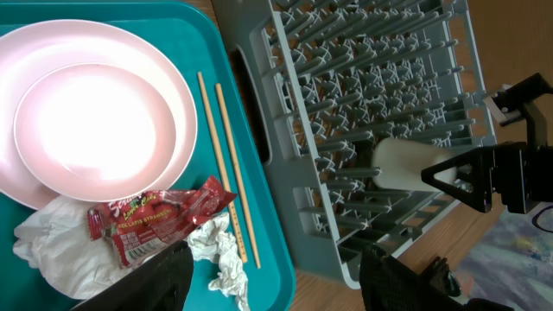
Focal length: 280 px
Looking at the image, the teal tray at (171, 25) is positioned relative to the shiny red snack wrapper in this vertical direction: up.
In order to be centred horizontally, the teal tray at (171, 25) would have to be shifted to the right.
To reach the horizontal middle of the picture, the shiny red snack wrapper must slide right.
